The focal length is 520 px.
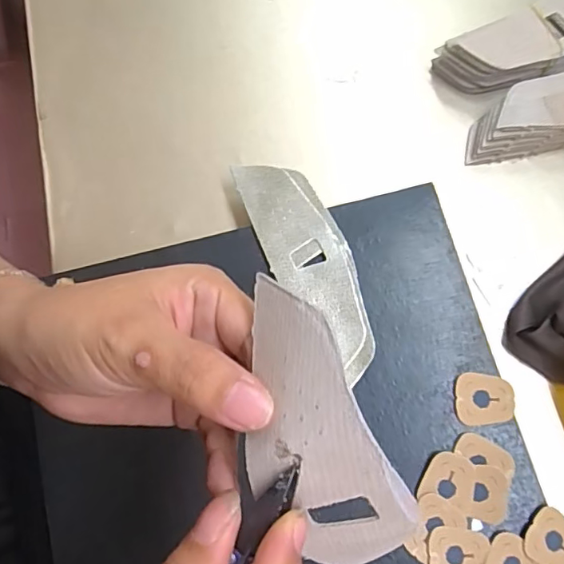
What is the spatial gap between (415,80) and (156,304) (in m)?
0.331

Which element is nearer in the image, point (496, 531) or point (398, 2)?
point (496, 531)

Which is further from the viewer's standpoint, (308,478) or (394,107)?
(394,107)

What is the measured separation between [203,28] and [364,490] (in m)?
0.400

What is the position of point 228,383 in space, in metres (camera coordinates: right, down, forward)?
(-0.017, 0.032, 0.166)

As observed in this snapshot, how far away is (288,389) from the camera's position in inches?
6.43

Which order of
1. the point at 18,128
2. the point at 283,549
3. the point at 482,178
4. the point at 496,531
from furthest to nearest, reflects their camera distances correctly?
1. the point at 18,128
2. the point at 482,178
3. the point at 496,531
4. the point at 283,549

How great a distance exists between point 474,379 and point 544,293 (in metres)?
0.095

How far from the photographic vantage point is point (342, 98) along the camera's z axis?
1.394 feet

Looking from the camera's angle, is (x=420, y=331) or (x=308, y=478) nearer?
(x=308, y=478)

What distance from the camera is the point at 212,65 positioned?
42.6 centimetres

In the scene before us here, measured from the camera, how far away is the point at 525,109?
38.4 centimetres

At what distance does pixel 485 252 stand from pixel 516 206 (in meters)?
0.047

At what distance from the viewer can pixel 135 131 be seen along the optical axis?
41.6 cm

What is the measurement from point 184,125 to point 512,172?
0.263 m

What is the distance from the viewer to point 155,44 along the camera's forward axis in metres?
0.431

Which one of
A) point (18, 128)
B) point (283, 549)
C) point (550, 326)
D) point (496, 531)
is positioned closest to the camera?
point (283, 549)

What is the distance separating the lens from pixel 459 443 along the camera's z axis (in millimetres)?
334

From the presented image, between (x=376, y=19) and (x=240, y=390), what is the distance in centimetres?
38.7

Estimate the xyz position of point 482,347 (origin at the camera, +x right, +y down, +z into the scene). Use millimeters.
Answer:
(137, 45, 350)

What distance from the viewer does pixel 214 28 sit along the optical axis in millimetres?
438

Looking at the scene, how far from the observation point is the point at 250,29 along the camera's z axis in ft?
1.440

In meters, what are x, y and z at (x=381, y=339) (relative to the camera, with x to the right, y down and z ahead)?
(0.068, 0.040, 0.355)
